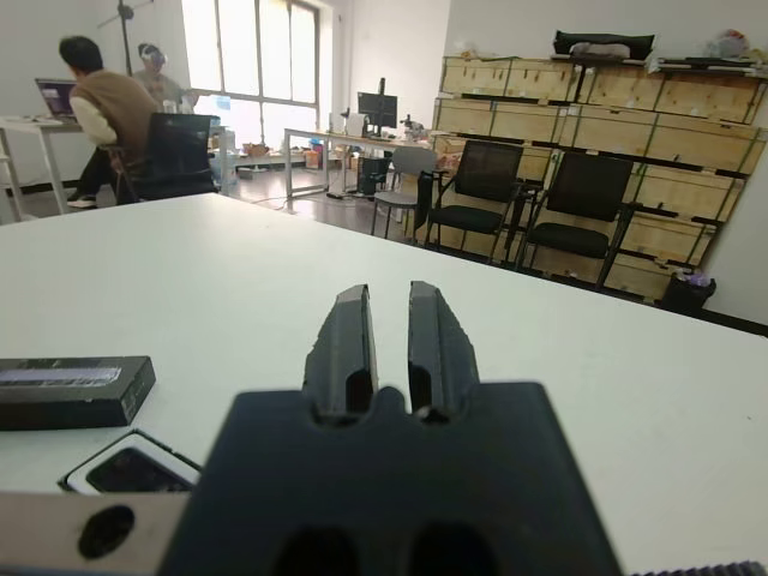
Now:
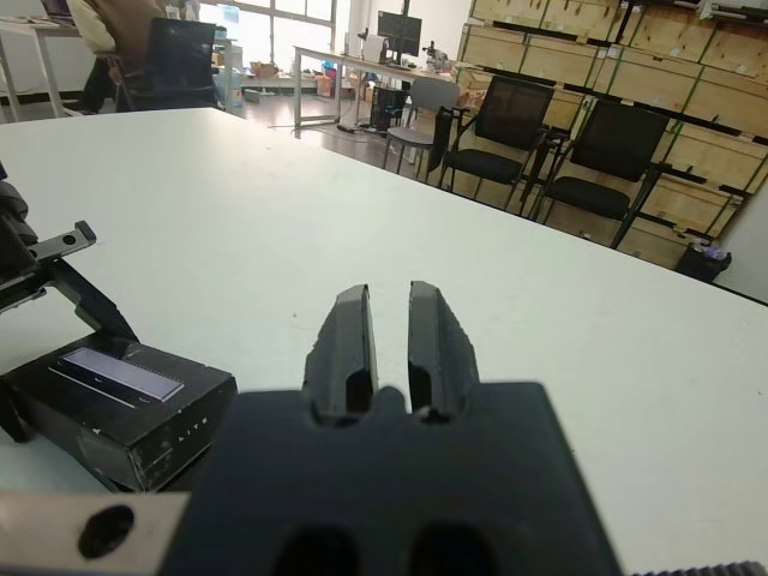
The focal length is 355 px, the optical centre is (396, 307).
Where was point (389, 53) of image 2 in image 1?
[370, 127]
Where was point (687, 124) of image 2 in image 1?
[650, 165]
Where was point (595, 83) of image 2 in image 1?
[560, 138]
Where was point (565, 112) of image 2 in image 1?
[536, 165]
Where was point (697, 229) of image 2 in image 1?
[678, 260]
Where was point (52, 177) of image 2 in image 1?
[67, 268]
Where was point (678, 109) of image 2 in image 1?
[640, 153]
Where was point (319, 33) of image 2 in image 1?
[305, 114]
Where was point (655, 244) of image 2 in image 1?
[640, 276]
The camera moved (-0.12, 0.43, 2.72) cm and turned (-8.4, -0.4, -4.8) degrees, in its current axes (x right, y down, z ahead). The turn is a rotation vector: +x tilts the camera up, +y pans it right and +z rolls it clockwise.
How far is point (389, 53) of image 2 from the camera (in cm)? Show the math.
Match in image 1: (370, 127)
Lens distortion: small
Corrected for the turn = (370, 127) rotated by (8.4, 0.4, 4.8) degrees = (389, 54)
Shift in y = 54 − 53 = 1 px, too small to triangulate
Depth ≈ 348.8 cm
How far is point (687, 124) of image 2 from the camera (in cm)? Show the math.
Match in image 1: (650, 165)
Lens distortion: small
Corrected for the turn = (650, 165) rotated by (8.4, 0.4, 4.8) degrees = (686, 124)
Shift in x = 686 − 687 = -1 px, too small to triangulate
Depth ≈ 203.4 cm
